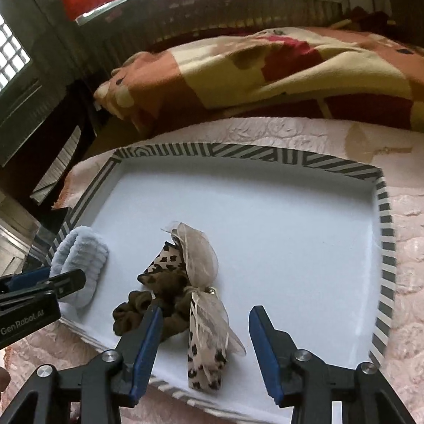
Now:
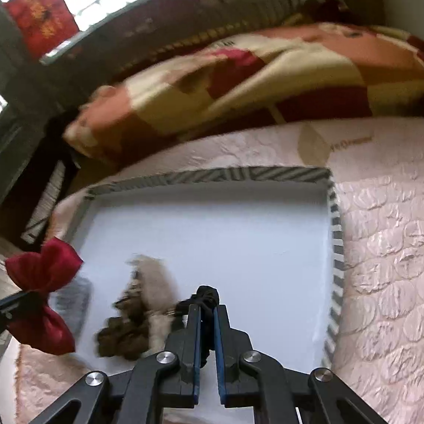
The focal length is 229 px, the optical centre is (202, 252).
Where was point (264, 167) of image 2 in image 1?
[320, 155]
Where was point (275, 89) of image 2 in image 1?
[329, 84]
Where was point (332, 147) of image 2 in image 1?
[376, 150]
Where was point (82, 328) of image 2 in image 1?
[94, 300]
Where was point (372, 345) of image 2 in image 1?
[404, 344]
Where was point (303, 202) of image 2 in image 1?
[350, 197]
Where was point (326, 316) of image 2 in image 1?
[373, 311]
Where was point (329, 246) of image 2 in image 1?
[375, 242]
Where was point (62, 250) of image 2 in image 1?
moved
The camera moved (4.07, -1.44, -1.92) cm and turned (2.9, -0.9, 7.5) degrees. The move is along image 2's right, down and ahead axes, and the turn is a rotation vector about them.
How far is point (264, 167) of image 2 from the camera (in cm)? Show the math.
Match in image 1: (320, 155)
Lens distortion: too large to triangulate
Depth ≈ 20.1 cm
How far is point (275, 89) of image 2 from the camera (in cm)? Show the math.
Match in image 1: (329, 84)
Lens distortion: too large to triangulate
Depth ≈ 21.2 cm
